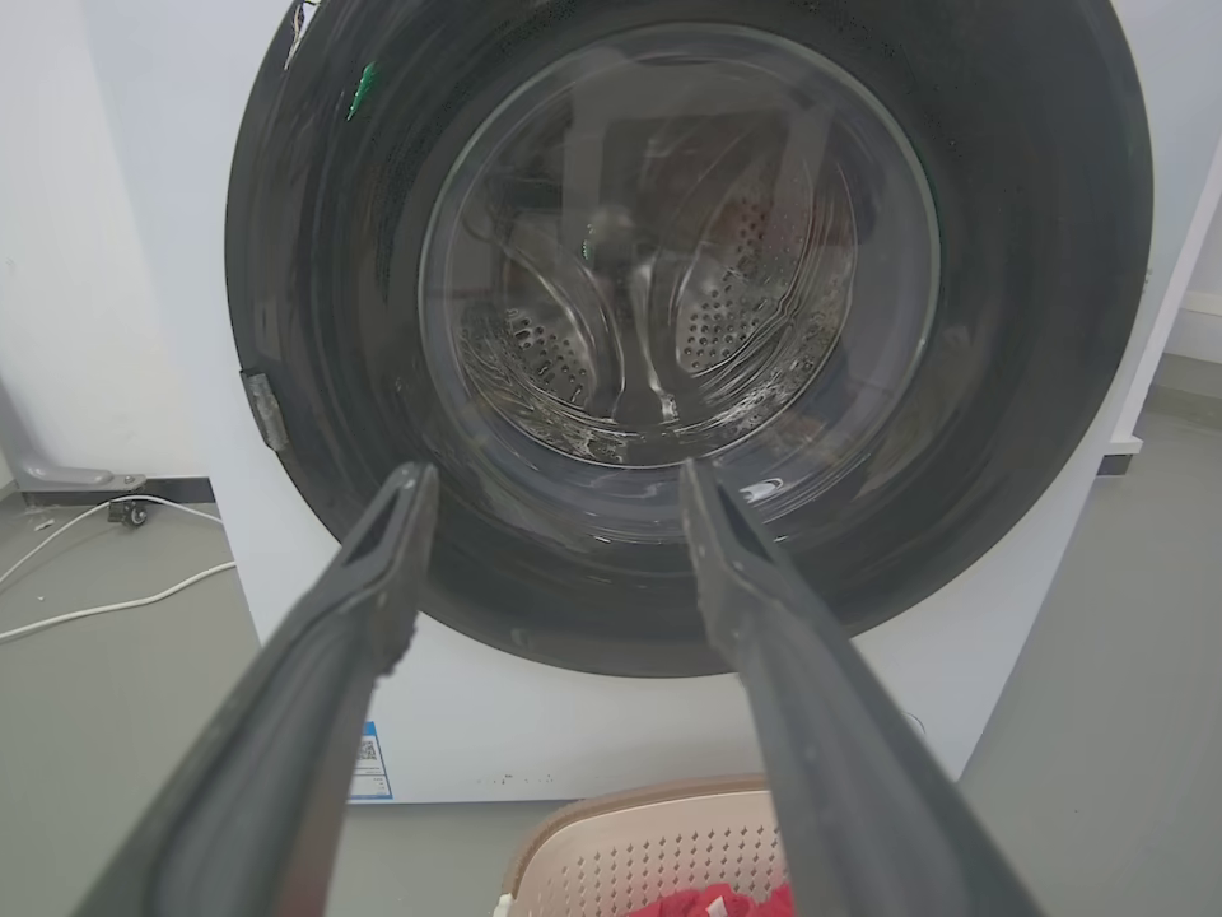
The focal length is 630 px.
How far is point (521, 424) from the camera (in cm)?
44.4
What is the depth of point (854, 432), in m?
0.42
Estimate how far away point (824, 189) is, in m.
0.37
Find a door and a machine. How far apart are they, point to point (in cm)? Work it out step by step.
Door: pixel (984, 255), depth ≈ 33.6 cm
Machine: pixel (169, 255), depth ≈ 35.0 cm
Gap across the image ≈ 45.5 cm
Depth gap = 35.0 − 33.6 = 1.4 cm
Straight-line distance = √(gap across the image² + depth gap²) = √(45.5² + 1.4²) = 45.5 cm
